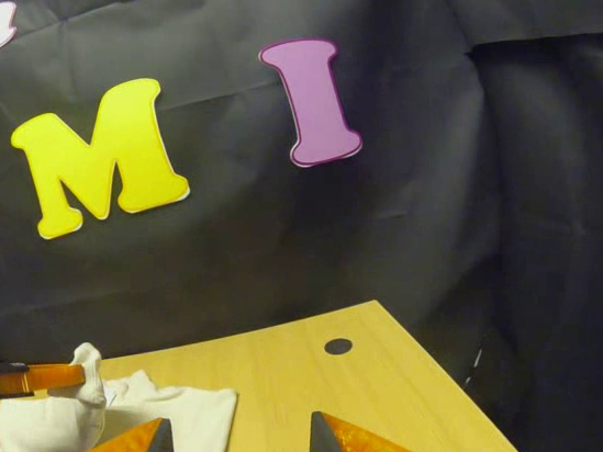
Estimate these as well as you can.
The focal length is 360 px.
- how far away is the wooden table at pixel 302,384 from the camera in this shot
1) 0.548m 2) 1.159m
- 1
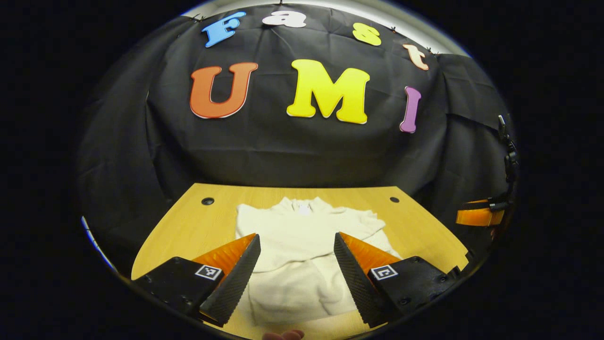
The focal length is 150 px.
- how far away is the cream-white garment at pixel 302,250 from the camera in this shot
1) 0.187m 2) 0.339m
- 2
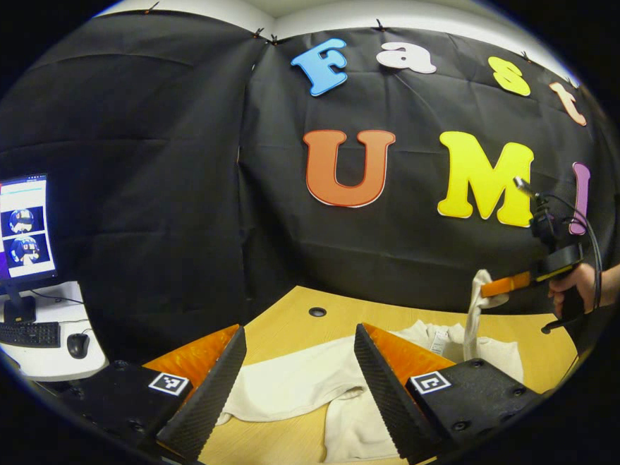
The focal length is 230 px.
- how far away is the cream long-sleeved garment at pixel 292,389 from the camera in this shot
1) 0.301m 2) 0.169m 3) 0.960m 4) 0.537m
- 1
